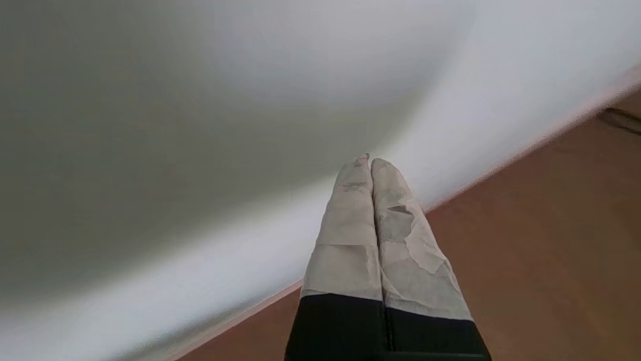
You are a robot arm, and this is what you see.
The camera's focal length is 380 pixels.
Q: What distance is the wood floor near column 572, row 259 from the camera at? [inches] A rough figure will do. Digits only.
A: 35
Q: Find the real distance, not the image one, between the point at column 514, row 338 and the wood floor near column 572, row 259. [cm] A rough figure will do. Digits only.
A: 25
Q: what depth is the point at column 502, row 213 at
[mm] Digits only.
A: 896
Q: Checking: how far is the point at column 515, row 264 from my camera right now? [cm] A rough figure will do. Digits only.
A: 86
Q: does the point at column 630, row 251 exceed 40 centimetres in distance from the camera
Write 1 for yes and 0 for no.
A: 1
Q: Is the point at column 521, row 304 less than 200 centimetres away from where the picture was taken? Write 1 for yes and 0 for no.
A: 1
